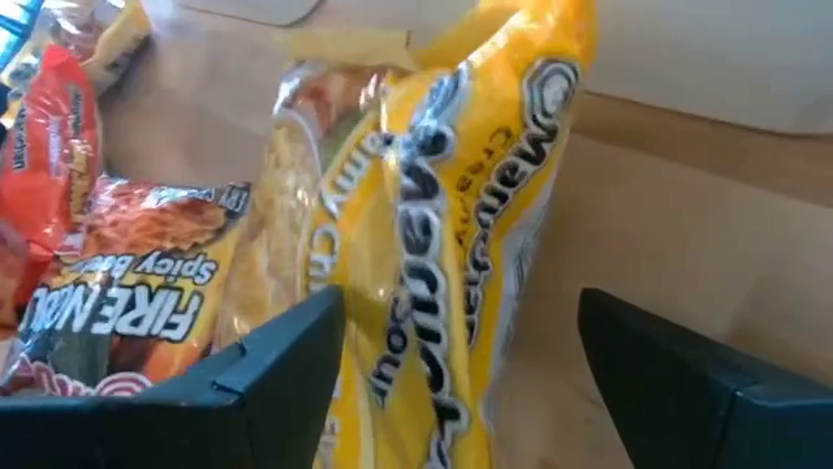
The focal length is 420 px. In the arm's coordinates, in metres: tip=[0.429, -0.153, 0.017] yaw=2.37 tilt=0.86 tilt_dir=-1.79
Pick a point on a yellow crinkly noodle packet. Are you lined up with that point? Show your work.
Yellow crinkly noodle packet: pixel (443, 235)
Going straight down, the gripper lands at: (465, 306)
Error right in the image ~ 0.011 m, after correcting for the viewing angle (in raw pixels, the point is left of the landing spot)
Error up in the image ~ 0.008 m
Image right, in the arm's axes = (cos(yaw), sin(yaw)) = (cos(2.37), sin(2.37)) = (-0.717, 0.697)
Image up, in the arm's axes = (-sin(yaw), cos(yaw)) = (-0.697, -0.717)
Move = error right * image right + error up * image up = 0.011 * (-0.717, 0.697) + 0.008 * (-0.697, -0.717) = (-0.013, 0.002) m
Target = tip + move = (0.429, -0.153) + (-0.013, 0.002) = (0.416, -0.151) m
Distance to move = sqrt((-0.013)**2 + 0.002**2) = 0.013 m
Lined up (within 0.02 m)? 0.013 < 0.02, so yes
